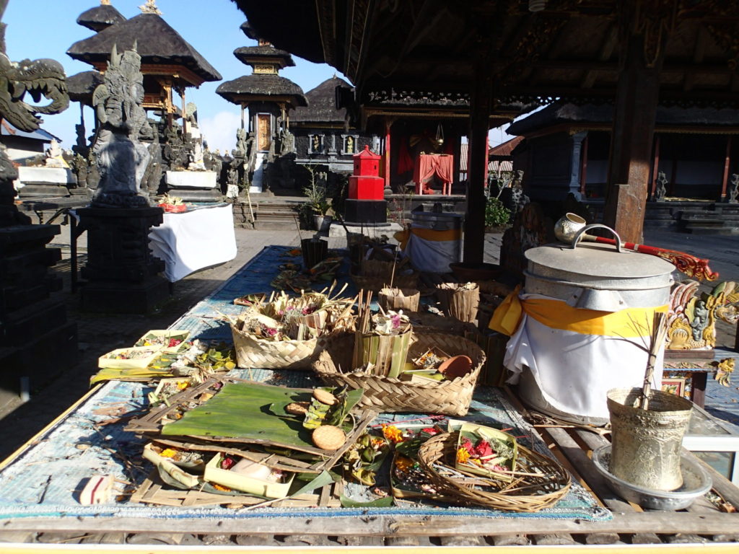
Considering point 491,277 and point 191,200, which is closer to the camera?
point 491,277

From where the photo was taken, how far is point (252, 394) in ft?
8.48

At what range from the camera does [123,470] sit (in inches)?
85.6

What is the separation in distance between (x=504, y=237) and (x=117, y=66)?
5.65 metres

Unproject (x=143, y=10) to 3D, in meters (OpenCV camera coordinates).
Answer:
(-10.91, -12.85, 25.09)

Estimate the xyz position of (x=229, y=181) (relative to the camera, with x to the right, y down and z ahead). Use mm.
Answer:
(-5271, -3591, 19547)

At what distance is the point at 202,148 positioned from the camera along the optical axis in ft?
76.9

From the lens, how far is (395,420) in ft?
8.60

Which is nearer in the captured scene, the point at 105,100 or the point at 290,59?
the point at 105,100

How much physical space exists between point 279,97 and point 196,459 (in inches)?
965

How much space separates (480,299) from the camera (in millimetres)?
4340

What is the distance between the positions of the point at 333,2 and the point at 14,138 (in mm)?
25826

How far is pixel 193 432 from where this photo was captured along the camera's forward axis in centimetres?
214

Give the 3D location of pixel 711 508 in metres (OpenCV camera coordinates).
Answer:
(1.34, 0.91, 2.04)

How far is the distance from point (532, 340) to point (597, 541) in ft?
3.65

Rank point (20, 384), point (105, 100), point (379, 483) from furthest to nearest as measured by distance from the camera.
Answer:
point (105, 100) > point (20, 384) > point (379, 483)

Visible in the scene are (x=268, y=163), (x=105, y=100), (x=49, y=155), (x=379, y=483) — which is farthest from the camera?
(x=268, y=163)

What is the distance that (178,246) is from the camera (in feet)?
29.6

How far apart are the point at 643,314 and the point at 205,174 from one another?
48.8 feet

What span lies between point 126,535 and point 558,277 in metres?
2.17

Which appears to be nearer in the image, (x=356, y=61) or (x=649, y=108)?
(x=649, y=108)

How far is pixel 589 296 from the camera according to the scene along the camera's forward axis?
247 centimetres

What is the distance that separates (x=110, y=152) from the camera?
287 inches
